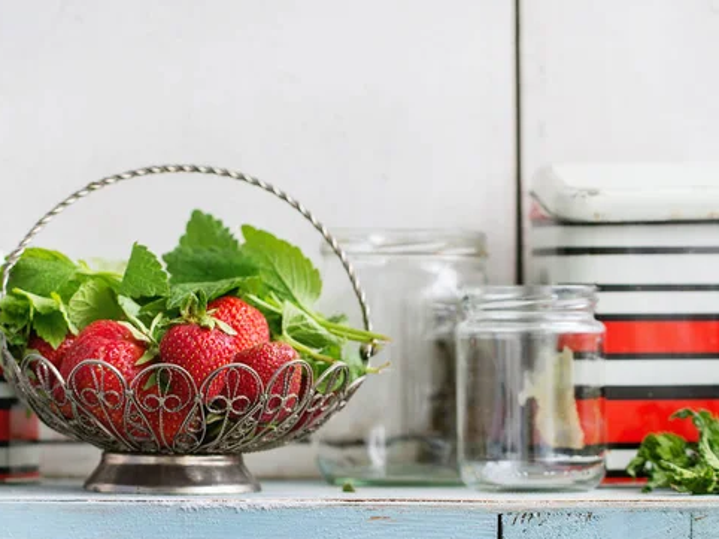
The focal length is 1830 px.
(1) Does the glass jar near column 413, row 356 measure wider than 20cm across?
1. Yes 2. No
Solution: 2. No
(2) How much is the width of the wire basket?
1. 14.1cm 2. 9.1cm
Solution: 1. 14.1cm
(3) How wide does the hand have to open to take the red strawberry near column 100, row 377?
1. 2.5cm 2. 6.6cm 3. 1.6cm 4. 4.1cm
Solution: 4. 4.1cm
(4) how far is the white lid on tin near column 651, row 193 from the glass jar near column 413, row 356 in real life
1. 27.4cm 2. 13.6cm
Solution: 2. 13.6cm
